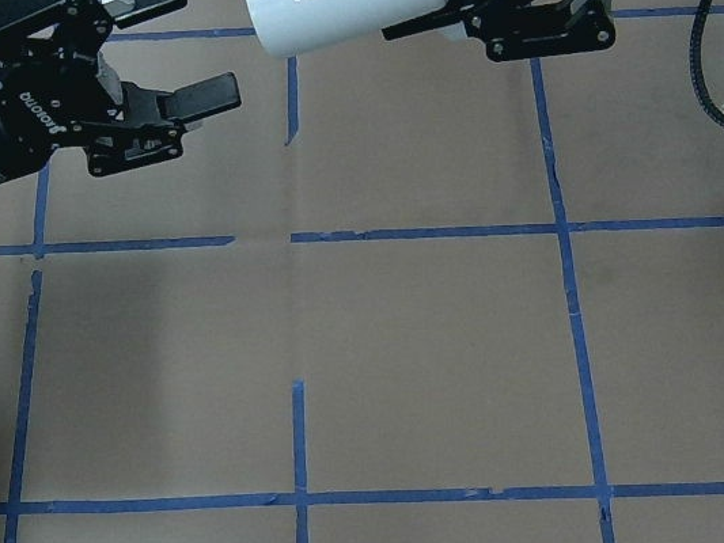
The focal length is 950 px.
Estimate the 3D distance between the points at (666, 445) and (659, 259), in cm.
17.0
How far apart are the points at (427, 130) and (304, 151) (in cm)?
12.2
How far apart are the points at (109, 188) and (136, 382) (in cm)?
19.8
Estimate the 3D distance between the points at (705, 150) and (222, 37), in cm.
48.8
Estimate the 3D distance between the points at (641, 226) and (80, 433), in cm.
53.8
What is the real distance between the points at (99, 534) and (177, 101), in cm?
39.8
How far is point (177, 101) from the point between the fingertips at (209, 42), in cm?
5.7
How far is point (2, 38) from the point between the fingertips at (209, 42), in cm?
11.1
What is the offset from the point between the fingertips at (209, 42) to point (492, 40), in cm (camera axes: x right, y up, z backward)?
13.9, -1.3, 6.3
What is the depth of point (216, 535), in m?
0.78
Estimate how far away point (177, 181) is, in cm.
91.5
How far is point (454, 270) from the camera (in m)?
0.86
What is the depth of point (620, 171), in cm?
89.8
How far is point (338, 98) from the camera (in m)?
0.94
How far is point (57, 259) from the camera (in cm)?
89.2
